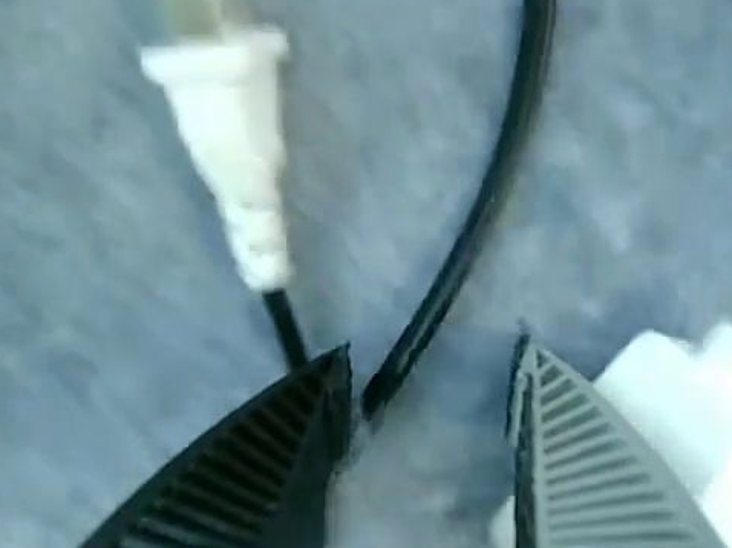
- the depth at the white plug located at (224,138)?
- 0.112 metres
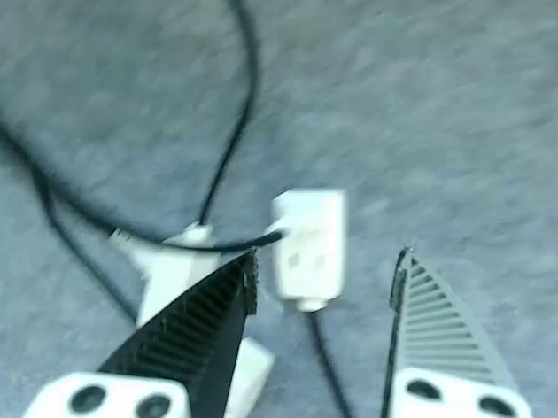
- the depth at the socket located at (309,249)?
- 0.199 metres
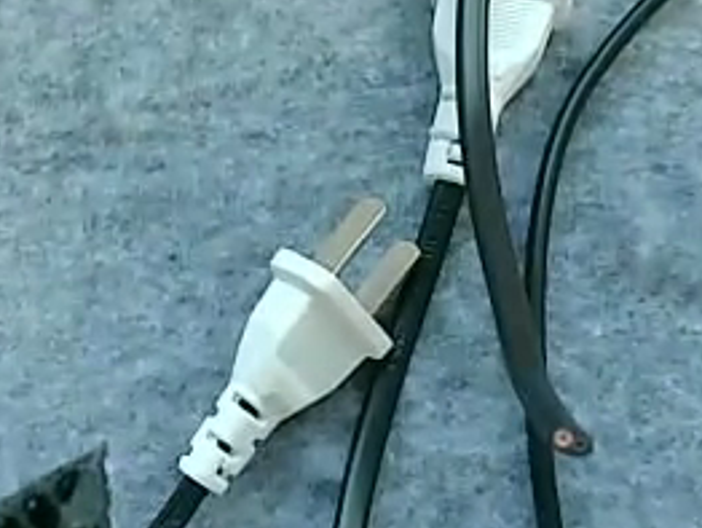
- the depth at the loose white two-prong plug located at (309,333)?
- 0.217 metres
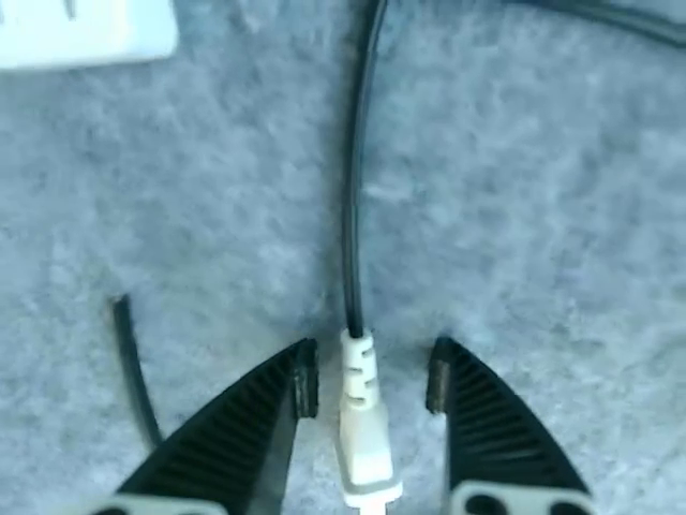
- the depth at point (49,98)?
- 0.102 metres
